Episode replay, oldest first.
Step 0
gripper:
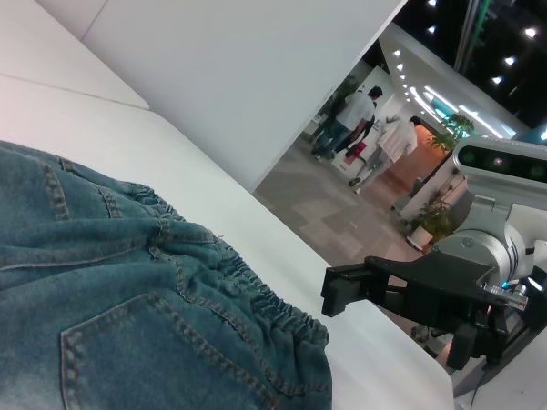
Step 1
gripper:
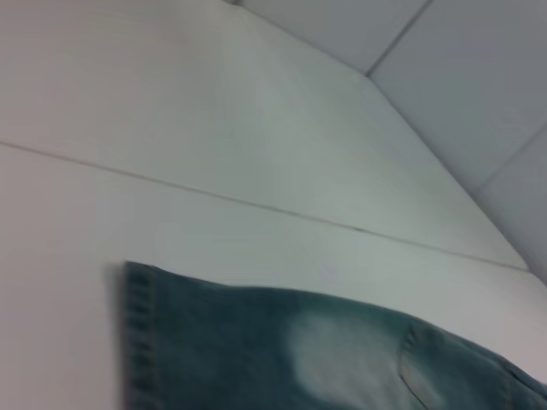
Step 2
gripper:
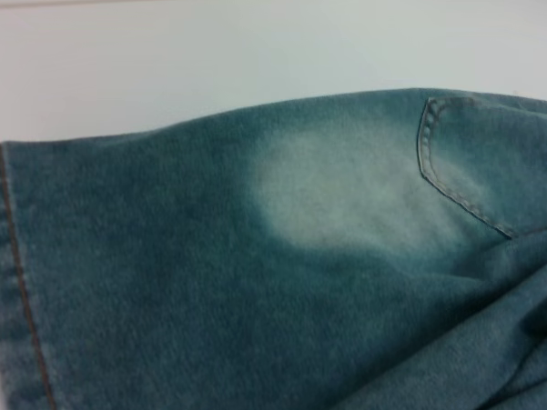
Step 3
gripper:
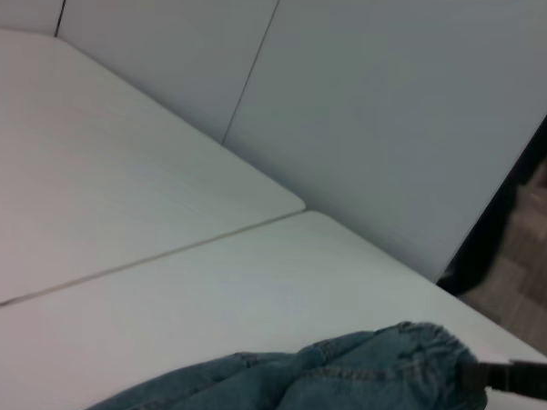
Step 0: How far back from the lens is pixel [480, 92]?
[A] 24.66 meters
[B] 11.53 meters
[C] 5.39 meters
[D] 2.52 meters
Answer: [C] 5.39 meters
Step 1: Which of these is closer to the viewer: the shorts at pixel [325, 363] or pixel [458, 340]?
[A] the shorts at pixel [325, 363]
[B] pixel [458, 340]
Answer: [A] the shorts at pixel [325, 363]
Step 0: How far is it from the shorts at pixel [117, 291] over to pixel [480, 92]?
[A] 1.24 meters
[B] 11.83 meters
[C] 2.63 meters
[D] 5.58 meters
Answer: [D] 5.58 meters
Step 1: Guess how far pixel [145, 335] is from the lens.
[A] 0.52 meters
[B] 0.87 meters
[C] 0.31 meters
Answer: [C] 0.31 meters
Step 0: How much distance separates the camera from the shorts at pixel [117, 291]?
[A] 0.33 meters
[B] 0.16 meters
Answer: [A] 0.33 meters
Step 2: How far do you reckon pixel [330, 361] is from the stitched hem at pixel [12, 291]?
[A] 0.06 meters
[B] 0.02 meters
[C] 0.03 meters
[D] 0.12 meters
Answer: [D] 0.12 meters
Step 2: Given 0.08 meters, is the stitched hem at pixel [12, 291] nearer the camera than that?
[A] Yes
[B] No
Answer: [B] No
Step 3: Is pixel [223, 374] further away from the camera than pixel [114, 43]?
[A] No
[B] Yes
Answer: [A] No
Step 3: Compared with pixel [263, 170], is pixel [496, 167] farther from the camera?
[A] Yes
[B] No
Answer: [B] No
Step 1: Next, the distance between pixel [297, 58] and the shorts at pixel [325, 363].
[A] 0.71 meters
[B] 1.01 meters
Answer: [A] 0.71 meters
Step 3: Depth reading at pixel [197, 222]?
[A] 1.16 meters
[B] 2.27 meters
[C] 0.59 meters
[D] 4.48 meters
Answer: [C] 0.59 meters
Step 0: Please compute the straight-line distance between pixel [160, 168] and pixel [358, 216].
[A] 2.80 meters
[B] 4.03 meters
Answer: [B] 4.03 meters
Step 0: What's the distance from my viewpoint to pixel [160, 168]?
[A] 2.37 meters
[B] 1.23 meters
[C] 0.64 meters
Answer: [C] 0.64 meters
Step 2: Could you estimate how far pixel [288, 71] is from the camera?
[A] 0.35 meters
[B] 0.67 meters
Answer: [A] 0.35 meters
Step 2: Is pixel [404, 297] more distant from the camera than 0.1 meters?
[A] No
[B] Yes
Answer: [B] Yes
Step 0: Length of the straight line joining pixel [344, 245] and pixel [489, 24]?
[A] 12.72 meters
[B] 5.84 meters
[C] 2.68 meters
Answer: [C] 2.68 meters
